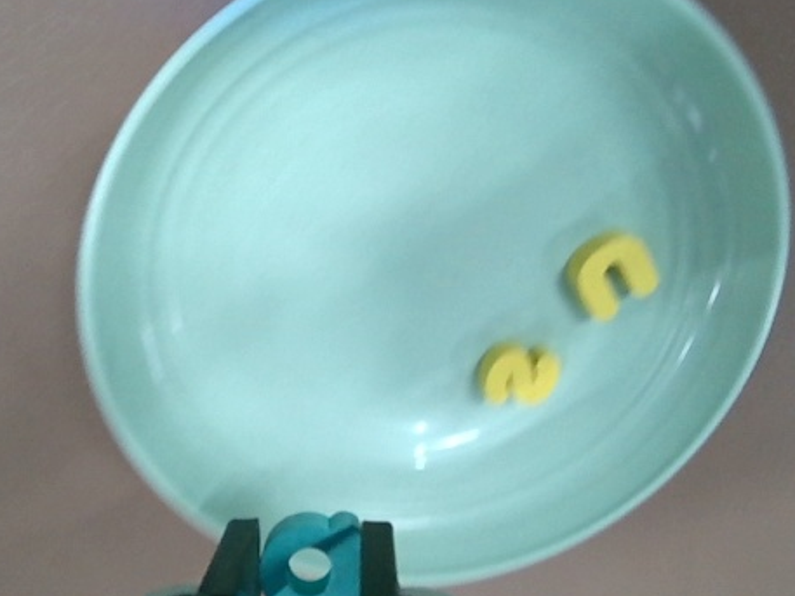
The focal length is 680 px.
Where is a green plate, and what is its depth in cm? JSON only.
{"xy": [319, 209], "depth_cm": 19.2}
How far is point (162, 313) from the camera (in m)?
0.196
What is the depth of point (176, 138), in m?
0.173
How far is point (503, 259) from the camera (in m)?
0.204
